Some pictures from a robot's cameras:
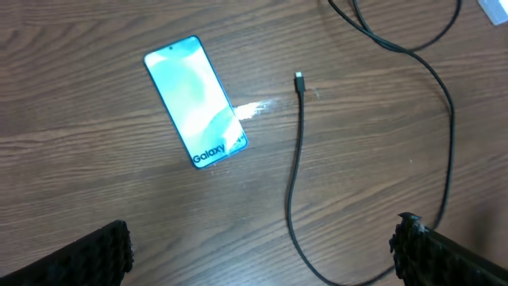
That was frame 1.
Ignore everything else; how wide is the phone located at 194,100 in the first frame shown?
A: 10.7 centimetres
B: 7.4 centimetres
B
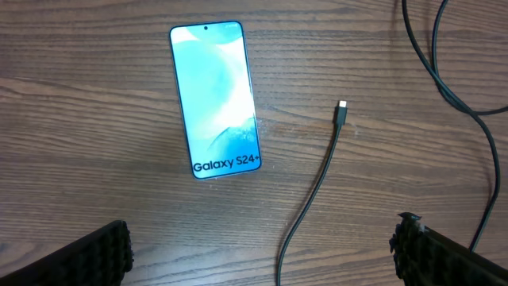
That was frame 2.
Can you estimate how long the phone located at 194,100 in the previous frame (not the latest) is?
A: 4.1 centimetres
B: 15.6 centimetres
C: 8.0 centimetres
B
